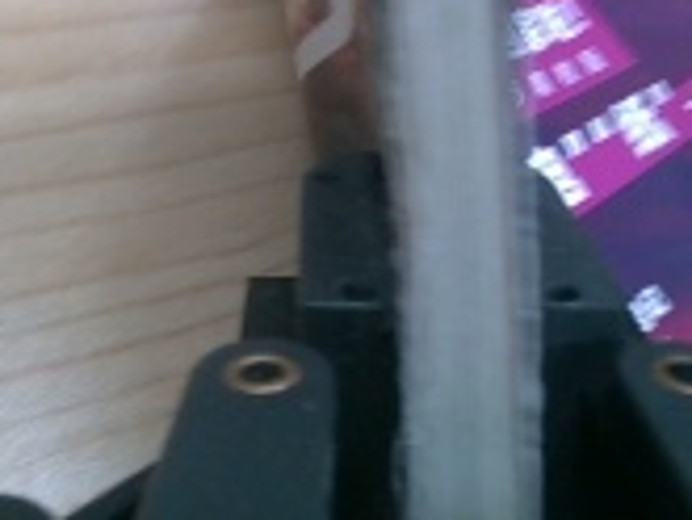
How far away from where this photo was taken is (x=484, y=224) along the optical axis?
62mm

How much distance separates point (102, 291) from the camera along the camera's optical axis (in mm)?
123

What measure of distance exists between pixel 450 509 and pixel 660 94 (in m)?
0.134

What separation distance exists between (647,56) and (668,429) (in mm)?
133

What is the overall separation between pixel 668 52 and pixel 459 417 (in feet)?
0.479

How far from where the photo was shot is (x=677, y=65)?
184 mm

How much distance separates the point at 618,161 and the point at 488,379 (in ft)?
0.355

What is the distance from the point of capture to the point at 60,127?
5.18 inches

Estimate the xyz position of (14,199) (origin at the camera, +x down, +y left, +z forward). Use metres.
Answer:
(-0.008, 0.046, 0.124)

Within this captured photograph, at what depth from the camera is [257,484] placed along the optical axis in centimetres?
6.1

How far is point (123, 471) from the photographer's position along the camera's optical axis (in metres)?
0.113

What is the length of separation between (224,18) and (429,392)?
108mm

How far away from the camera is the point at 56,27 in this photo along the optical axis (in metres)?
0.140

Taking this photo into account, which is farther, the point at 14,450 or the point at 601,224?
the point at 601,224

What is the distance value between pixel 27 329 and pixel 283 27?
0.073 m

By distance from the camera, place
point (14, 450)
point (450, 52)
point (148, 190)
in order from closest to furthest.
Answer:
point (450, 52) → point (14, 450) → point (148, 190)

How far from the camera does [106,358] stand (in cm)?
11.9

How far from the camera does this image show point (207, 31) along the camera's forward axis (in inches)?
5.97

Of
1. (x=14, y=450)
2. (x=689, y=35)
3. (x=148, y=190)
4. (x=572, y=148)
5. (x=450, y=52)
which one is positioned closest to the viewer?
(x=450, y=52)

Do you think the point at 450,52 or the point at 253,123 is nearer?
the point at 450,52

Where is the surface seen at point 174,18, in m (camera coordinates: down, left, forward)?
(-0.041, 0.029, 0.150)

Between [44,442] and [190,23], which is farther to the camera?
[190,23]

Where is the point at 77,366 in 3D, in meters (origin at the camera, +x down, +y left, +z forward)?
(0.014, 0.034, 0.117)
